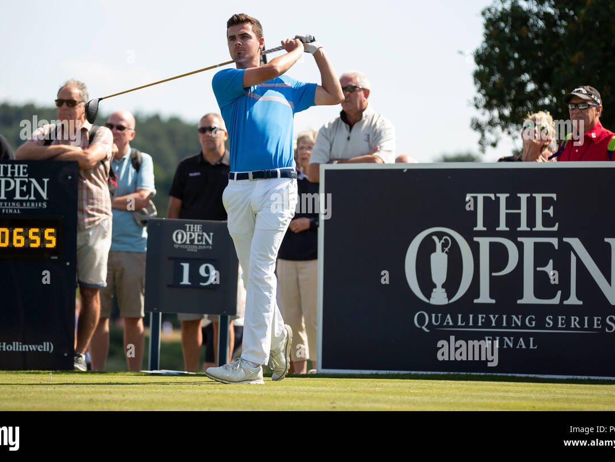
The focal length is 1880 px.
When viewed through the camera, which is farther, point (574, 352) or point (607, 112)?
point (607, 112)

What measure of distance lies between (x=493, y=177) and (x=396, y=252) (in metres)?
1.01

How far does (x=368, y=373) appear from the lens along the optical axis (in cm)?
1538

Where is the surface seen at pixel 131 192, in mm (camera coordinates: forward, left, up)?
(19572, 1833, 400)

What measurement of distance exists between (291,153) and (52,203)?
316 cm

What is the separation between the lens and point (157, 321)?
695 inches

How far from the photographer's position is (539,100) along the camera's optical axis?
34233 mm

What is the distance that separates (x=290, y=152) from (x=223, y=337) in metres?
4.61

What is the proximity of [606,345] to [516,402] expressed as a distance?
403 centimetres

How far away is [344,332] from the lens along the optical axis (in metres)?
15.6

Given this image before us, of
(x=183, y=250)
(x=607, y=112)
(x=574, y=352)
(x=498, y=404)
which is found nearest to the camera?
(x=498, y=404)

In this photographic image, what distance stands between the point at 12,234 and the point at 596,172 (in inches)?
188

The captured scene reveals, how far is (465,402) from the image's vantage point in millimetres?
10816

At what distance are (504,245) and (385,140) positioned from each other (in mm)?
2525

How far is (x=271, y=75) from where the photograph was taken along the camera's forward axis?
12.2 meters

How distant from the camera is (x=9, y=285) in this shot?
1545cm

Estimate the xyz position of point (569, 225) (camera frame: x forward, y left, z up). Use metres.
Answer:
(14.91, -2.08, 0.04)

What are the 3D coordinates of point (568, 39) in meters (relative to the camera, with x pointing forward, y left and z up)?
(29.87, -4.15, 3.04)

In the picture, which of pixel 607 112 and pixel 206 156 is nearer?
pixel 206 156

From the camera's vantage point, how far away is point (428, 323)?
15222 millimetres

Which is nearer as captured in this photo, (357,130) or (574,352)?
(574,352)

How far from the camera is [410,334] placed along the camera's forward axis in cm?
1530

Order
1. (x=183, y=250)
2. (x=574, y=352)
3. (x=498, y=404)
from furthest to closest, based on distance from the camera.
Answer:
(x=183, y=250) → (x=574, y=352) → (x=498, y=404)
